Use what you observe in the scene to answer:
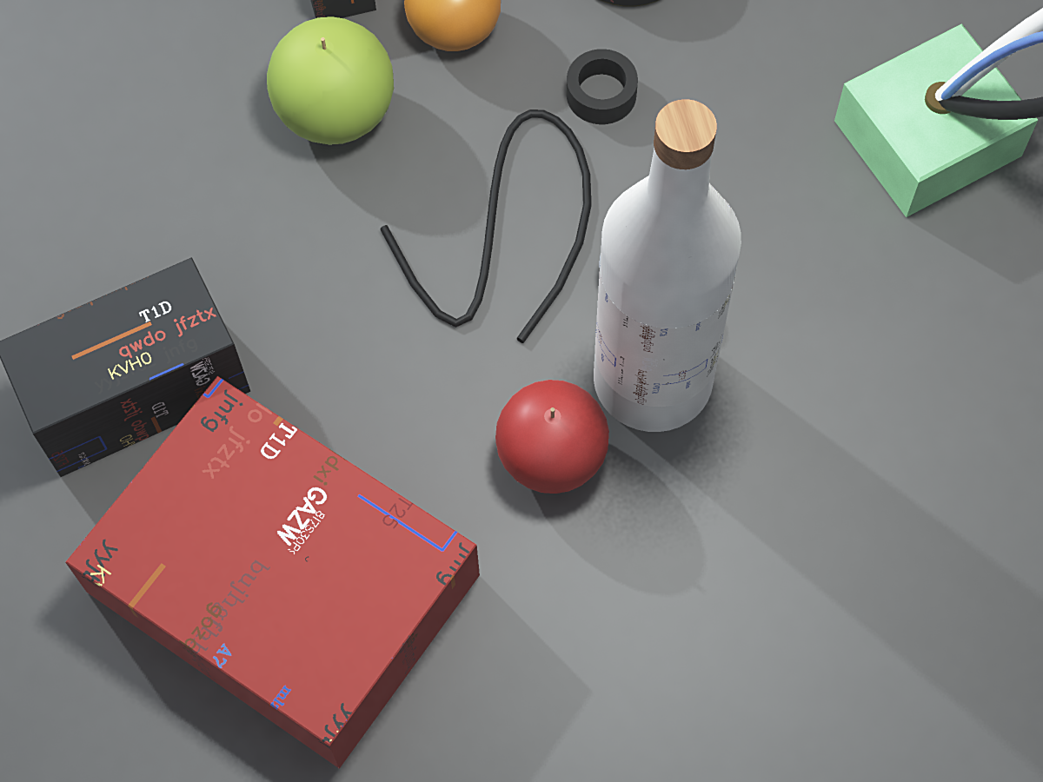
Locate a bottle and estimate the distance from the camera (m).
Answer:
[666,280], 1.018 m

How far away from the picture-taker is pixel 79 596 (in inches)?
45.56

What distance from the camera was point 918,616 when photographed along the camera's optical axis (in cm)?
114.7

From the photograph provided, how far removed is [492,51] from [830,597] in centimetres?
44.2

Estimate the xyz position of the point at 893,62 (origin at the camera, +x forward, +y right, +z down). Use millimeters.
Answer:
(1247, 242, -215)

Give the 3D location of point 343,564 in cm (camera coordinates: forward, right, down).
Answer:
(110.2, -10.3, 10.0)

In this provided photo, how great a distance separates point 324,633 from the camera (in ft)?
3.563

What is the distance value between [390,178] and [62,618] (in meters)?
0.358

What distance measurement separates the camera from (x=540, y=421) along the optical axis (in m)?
1.132

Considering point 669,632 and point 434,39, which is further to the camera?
point 434,39

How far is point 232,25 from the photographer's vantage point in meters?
1.322

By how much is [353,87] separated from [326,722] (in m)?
0.411

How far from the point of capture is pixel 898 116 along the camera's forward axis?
1230mm

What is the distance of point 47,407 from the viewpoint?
1.129m

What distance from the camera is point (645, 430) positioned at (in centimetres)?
119.6

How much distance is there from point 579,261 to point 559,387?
0.426 feet

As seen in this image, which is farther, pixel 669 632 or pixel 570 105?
pixel 570 105
